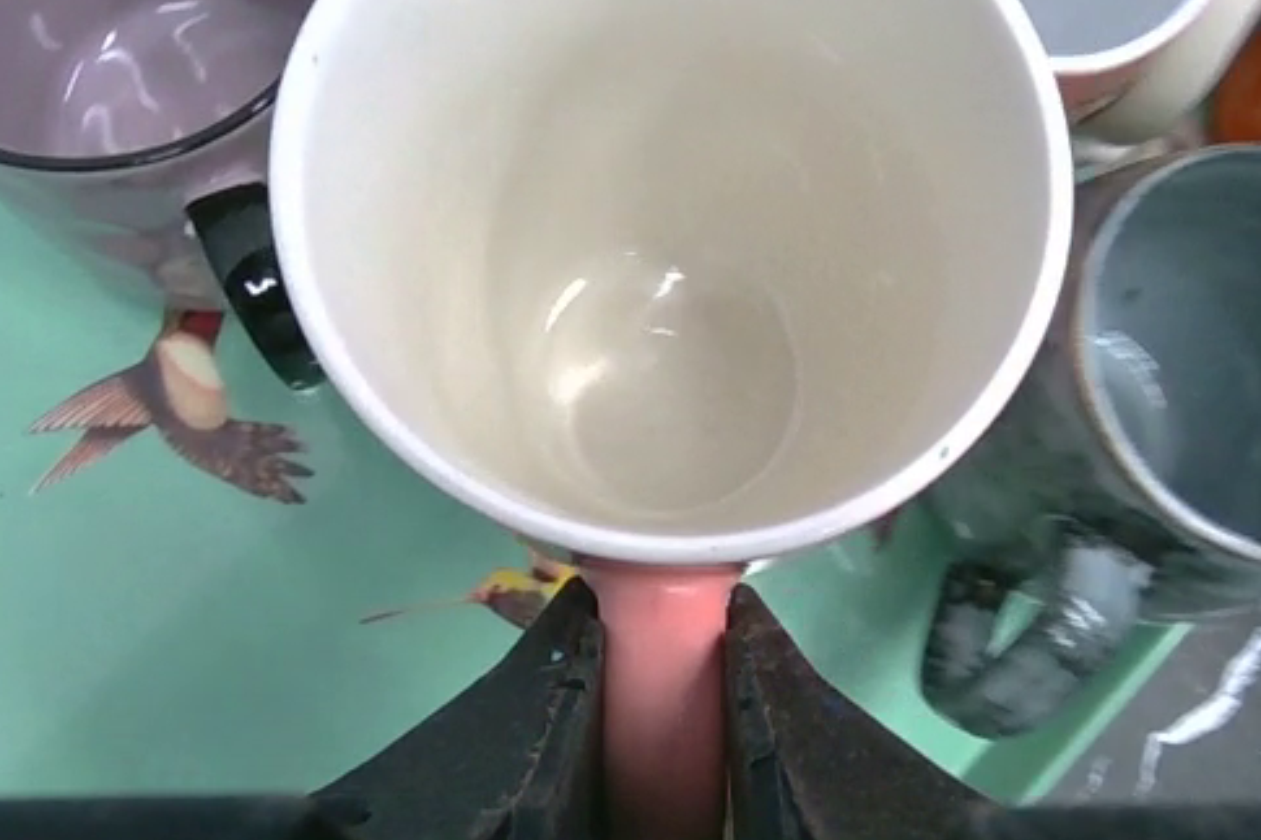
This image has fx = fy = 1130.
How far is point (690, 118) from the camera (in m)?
0.14
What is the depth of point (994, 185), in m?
0.12
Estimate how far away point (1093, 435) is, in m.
0.20
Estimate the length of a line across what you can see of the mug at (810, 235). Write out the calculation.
Actual size ~ 7.3 cm
Opposite edges: (412, 465), (1054, 95)
Size in the image = sqrt((1054 - 412)**2 + (465 - 95)**2) = 741 px
